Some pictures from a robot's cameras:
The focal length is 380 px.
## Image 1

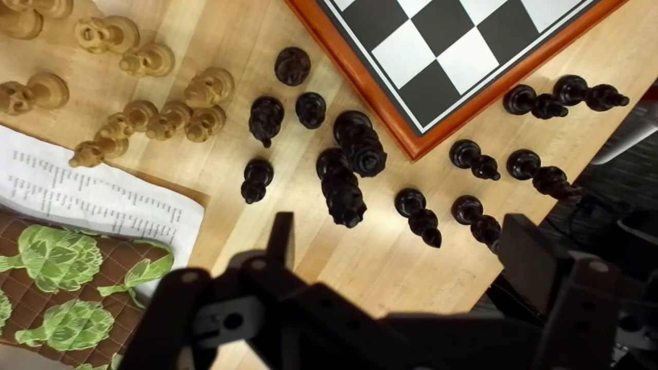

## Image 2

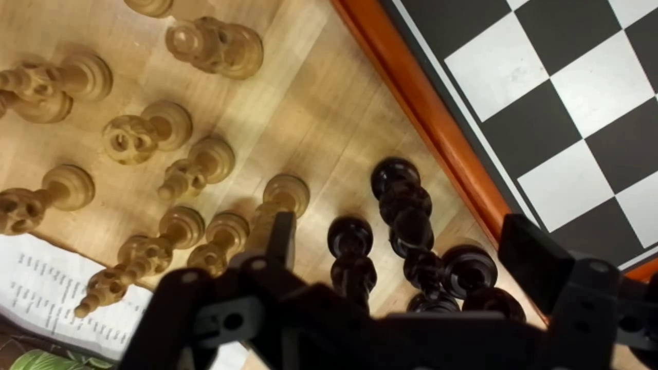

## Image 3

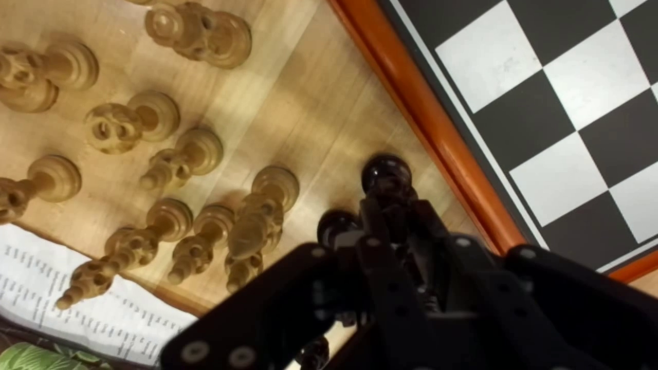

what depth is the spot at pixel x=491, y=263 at About 11.4 cm
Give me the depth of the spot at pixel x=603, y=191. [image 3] About 21.1 cm
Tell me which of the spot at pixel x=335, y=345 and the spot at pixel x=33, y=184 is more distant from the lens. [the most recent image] The spot at pixel x=335, y=345
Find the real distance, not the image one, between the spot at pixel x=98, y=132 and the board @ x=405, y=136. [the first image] About 27.6 cm
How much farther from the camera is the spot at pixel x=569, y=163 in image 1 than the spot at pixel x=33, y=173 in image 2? 13.2 cm
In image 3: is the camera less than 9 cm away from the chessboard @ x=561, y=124 No
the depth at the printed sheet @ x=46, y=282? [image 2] About 27.2 cm
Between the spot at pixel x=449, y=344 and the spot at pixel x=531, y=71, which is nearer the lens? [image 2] The spot at pixel x=449, y=344
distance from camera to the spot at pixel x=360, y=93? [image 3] About 22.0 cm
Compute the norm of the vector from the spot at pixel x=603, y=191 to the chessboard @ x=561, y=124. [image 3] About 4.7 cm
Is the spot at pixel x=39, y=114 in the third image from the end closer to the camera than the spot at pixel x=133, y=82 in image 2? No
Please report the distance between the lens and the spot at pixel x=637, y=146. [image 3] About 20.2 cm
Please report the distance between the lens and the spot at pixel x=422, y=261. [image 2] About 19.9 cm
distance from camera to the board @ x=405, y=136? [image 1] About 34.8 cm
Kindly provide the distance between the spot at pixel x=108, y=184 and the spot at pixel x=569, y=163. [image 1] About 45.6 cm
